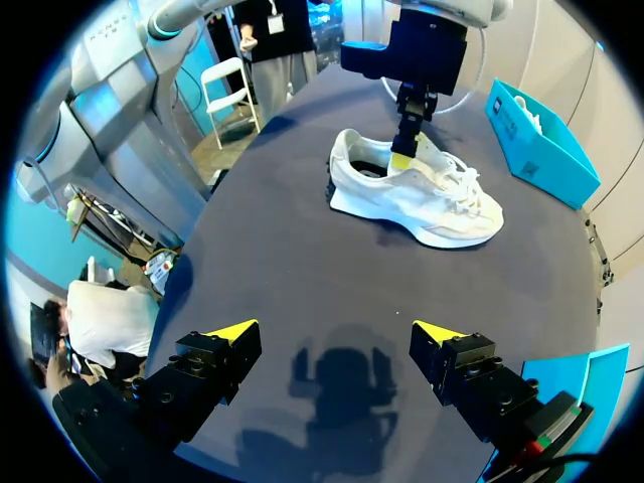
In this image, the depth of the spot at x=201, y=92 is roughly 1506 millimeters.
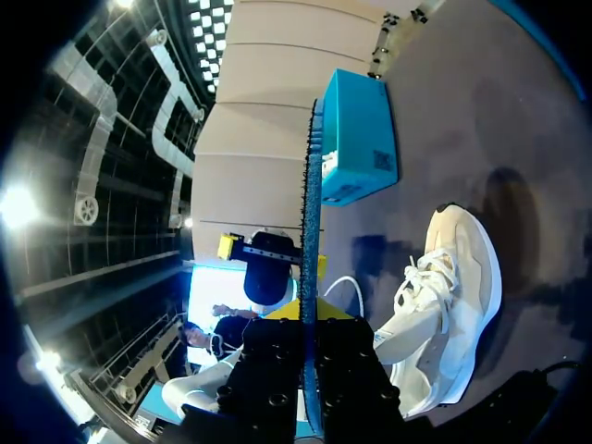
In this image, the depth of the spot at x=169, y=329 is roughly 3923 millimeters.
